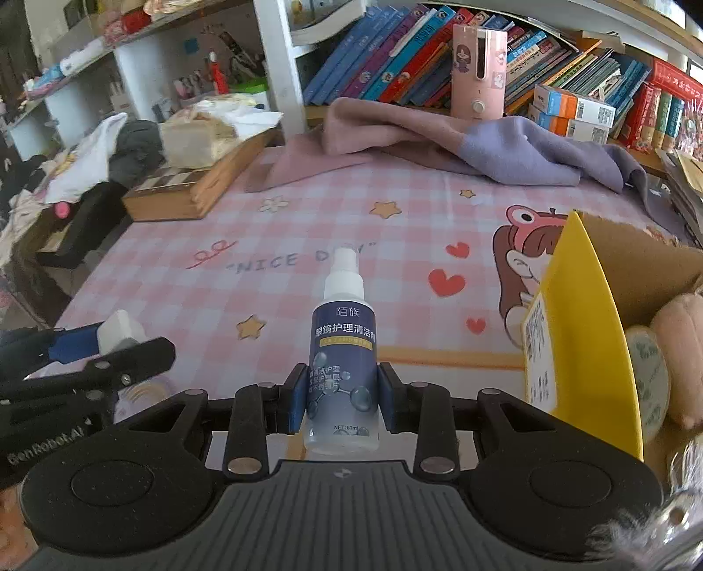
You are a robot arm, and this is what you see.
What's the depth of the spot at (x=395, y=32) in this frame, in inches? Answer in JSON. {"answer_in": 16.0}
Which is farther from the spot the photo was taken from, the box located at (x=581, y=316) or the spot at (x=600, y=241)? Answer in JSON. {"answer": "spot at (x=600, y=241)"}
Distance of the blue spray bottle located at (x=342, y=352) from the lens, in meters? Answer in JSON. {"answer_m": 0.130}
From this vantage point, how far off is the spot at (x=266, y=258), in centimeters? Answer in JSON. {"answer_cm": 33.6}
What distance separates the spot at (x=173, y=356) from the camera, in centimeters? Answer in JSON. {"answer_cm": 15.6}
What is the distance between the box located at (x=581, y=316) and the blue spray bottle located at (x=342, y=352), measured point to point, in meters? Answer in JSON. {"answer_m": 0.130}
